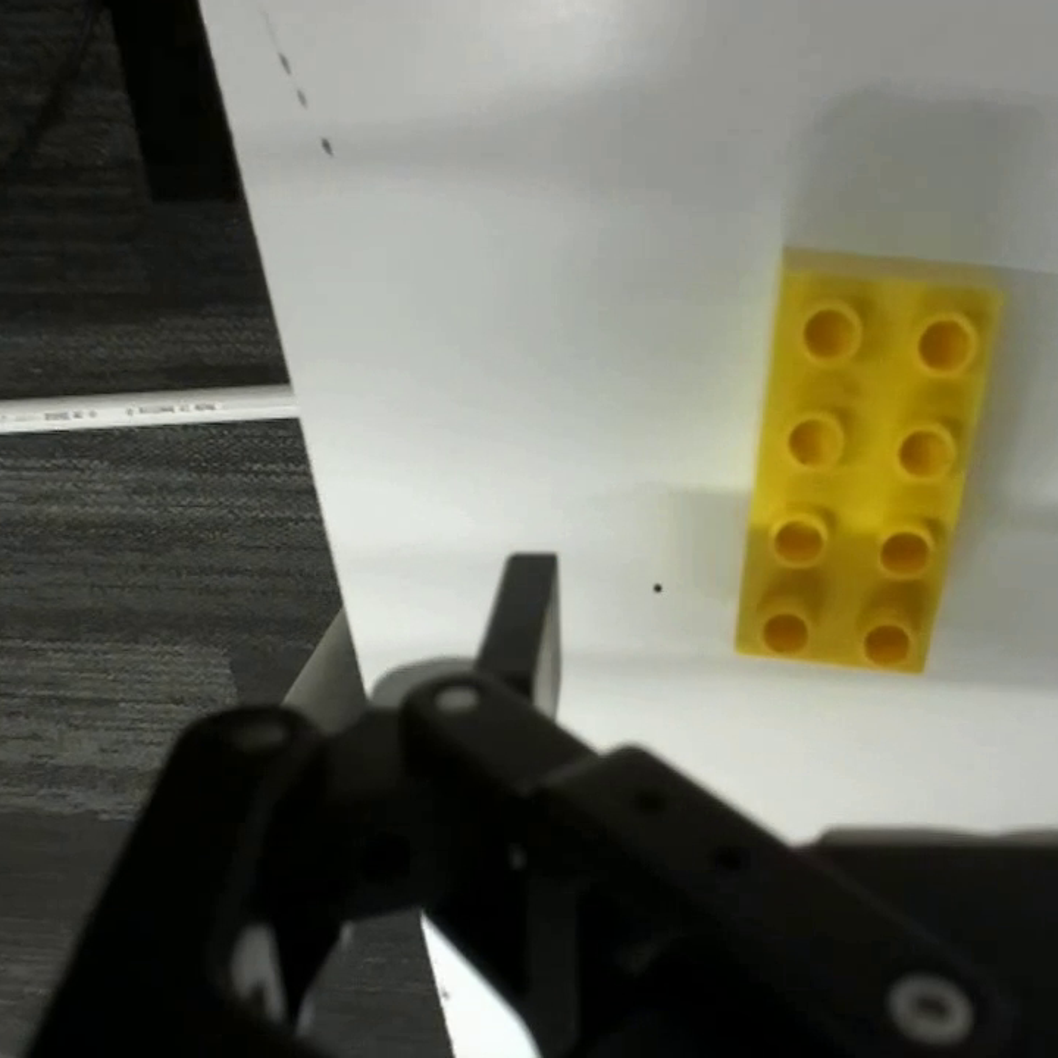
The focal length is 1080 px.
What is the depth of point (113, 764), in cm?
131.4
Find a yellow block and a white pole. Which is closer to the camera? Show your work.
Yellow block: at (883, 321), depth ~ 15.6 cm
White pole: at (256, 401), depth ~ 106.8 cm
Comparison: 15.6 < 106.8
Closer: yellow block
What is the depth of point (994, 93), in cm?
16.0
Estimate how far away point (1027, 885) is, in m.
0.090
